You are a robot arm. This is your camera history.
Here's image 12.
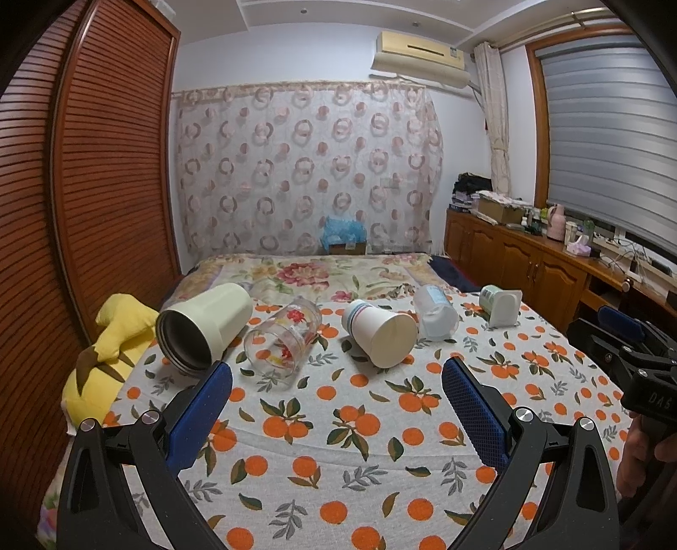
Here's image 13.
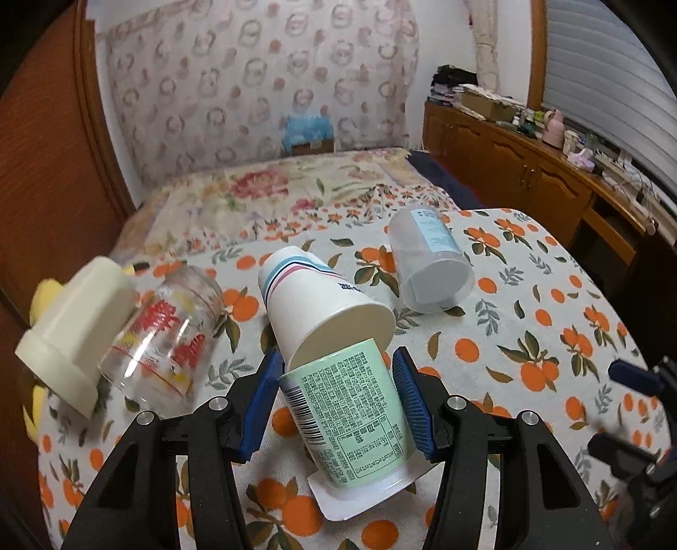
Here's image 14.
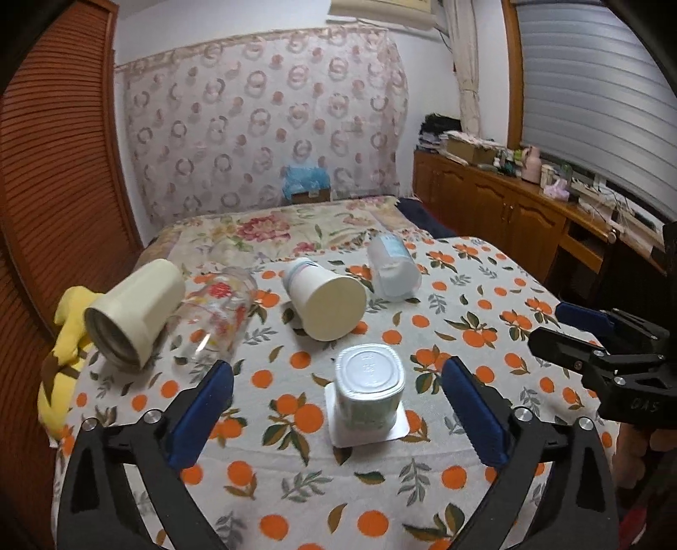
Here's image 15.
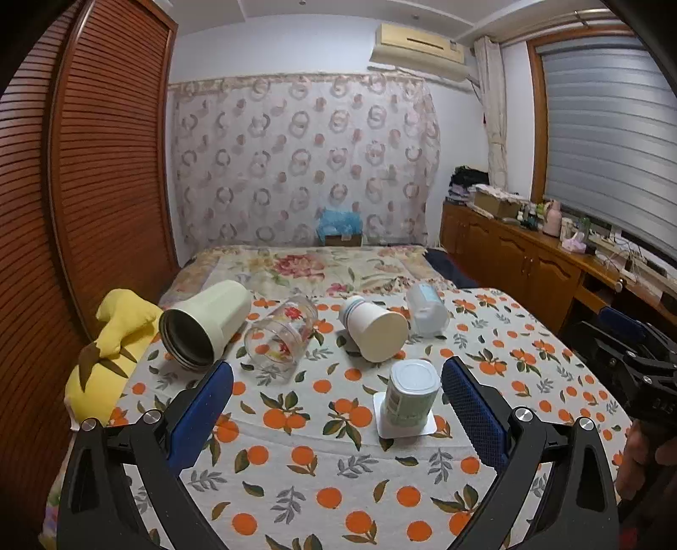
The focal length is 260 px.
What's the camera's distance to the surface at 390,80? roughly 166.9 cm
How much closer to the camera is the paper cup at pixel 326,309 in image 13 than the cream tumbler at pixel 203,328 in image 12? 12.6 cm
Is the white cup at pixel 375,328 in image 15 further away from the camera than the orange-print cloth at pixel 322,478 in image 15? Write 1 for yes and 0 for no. 1
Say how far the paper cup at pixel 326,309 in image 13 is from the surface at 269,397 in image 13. roughly 5.0 cm
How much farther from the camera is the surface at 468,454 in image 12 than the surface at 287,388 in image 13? 8.8 cm
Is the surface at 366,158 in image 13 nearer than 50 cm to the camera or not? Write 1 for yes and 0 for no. 0
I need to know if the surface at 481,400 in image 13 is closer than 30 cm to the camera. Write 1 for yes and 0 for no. 1
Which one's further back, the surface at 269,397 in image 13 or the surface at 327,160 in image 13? the surface at 327,160 in image 13
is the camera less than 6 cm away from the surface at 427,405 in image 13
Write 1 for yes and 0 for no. 0
